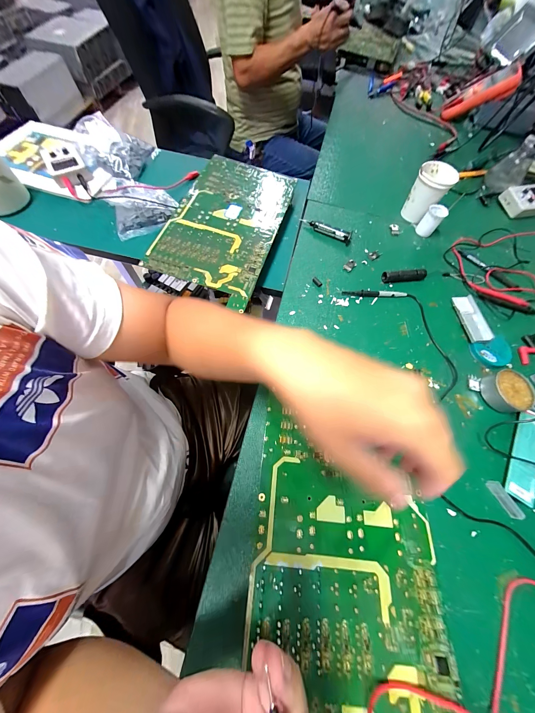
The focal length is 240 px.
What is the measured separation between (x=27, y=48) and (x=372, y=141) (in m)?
2.365

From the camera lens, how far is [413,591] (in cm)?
24.6

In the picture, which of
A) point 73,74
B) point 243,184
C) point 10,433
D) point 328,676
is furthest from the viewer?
point 73,74

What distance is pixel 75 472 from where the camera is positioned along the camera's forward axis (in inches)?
9.15

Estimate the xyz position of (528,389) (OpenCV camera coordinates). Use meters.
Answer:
(0.406, 0.051, 0.376)

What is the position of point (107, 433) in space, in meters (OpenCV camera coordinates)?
(-0.176, 0.085, 0.266)

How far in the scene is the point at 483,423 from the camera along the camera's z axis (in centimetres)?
37.2

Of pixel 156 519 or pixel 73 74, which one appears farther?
pixel 73 74

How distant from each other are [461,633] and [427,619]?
96 millimetres

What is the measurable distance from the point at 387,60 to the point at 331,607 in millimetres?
1436

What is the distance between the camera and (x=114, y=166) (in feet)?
1.749

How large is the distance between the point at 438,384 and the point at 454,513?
0.181 m

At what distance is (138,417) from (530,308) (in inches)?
28.15

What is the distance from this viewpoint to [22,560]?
0.190 meters

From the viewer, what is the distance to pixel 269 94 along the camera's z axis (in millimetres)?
896

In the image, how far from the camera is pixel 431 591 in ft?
0.811

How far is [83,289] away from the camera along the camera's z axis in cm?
21.9

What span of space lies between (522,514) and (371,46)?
1.452m

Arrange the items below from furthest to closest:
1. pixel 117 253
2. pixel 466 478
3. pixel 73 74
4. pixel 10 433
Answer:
pixel 73 74, pixel 117 253, pixel 466 478, pixel 10 433

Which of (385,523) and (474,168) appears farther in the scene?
(474,168)

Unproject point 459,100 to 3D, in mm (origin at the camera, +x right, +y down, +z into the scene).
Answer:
(568, -761, 718)

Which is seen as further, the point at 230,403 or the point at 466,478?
the point at 230,403

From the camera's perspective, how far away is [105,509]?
27.0 cm
